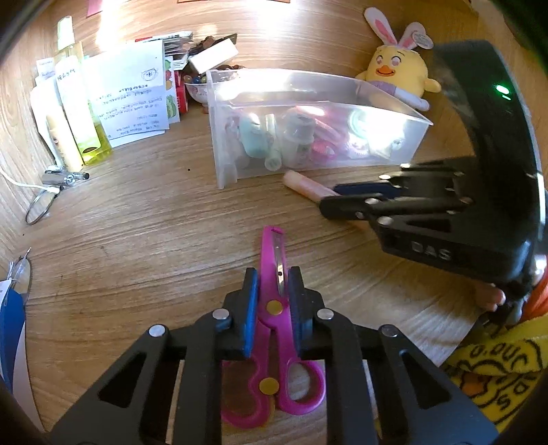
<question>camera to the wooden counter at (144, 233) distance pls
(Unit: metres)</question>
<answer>about 0.145m</answer>
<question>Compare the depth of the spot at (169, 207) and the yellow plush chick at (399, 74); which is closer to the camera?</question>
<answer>the spot at (169, 207)</answer>
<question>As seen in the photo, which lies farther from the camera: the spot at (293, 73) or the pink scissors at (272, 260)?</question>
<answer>the spot at (293, 73)</answer>
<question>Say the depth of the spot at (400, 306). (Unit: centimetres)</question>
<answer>about 12.1cm</answer>
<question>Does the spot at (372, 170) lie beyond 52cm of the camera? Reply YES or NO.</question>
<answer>NO</answer>
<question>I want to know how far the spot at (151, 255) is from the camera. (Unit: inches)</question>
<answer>about 5.3in</answer>
